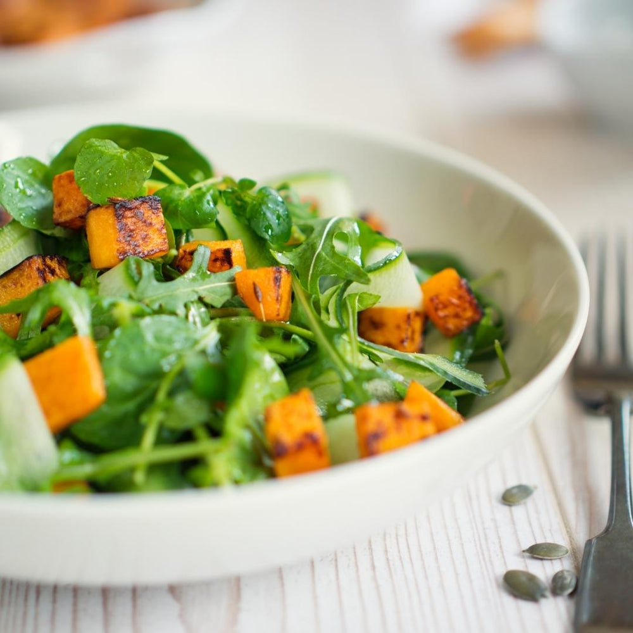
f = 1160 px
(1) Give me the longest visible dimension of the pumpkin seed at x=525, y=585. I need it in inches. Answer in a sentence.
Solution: Based on the photo, the length of the pumpkin seed at x=525, y=585 is estimated at 0.5 inches.
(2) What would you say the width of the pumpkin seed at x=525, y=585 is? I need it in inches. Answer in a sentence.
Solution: The pumpkin seed at x=525, y=585 is roughly 0.3 inches across.
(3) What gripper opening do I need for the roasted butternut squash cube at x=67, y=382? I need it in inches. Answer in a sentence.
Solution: The roasted butternut squash cube at x=67, y=382 has a width of 0.7 inches.
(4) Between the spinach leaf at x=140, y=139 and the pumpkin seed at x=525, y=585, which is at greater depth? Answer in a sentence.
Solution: In this photo, of the spinach leaf at x=140, y=139 and the pumpkin seed at x=525, y=585, the more distant one is the spinach leaf.
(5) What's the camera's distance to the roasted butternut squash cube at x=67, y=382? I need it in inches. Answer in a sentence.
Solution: The range from the camera to the roasted butternut squash cube at x=67, y=382 is 10.6 inches.
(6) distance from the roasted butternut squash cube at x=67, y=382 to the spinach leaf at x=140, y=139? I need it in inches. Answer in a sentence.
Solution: A straight line from the roasted butternut squash cube at x=67, y=382 to the spinach leaf at x=140, y=139 would be 4.4 inches long.
